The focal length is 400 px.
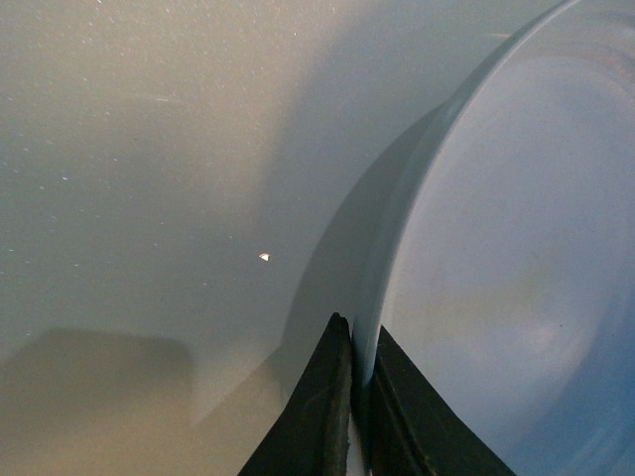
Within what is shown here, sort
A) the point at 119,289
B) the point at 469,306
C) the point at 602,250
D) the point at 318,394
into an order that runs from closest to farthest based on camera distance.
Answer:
1. the point at 318,394
2. the point at 119,289
3. the point at 469,306
4. the point at 602,250

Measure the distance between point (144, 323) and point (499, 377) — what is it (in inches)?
4.77

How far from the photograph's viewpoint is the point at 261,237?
0.348 ft

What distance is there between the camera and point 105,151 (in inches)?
3.48

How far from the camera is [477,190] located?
119 mm

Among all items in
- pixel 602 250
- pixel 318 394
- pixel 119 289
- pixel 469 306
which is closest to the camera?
pixel 318 394

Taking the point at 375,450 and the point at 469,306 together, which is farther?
the point at 469,306

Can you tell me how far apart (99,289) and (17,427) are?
3.7 cm

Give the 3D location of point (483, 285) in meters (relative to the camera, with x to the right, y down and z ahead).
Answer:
(0.054, 0.013, 0.127)

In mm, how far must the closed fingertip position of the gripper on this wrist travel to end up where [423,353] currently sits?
31

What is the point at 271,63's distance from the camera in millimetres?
101

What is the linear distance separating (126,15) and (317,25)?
4.7 centimetres

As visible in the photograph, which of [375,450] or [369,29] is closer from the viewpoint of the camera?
[375,450]

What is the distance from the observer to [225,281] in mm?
104

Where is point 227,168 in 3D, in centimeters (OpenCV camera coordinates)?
(-2.3, -1.9, 10.0)

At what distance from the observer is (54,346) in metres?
0.091

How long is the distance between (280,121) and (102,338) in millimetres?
70

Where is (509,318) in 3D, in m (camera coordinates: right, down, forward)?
(0.067, 0.026, 0.138)

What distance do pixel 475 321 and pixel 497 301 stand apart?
1.1 centimetres

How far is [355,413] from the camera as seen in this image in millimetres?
86

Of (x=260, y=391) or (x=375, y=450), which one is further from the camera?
(x=260, y=391)

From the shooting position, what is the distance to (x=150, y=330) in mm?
99

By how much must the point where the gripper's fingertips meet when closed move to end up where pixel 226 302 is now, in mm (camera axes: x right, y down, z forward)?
(-33, -6, 3)

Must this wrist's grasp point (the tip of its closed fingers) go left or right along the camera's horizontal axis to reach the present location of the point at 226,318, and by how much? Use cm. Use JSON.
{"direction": "left", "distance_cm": 3.3}

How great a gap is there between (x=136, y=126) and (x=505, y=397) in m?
0.150

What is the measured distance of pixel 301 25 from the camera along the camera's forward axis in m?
0.103

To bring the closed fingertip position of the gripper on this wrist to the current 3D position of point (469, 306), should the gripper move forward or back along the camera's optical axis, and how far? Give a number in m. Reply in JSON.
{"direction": "forward", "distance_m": 0.025}
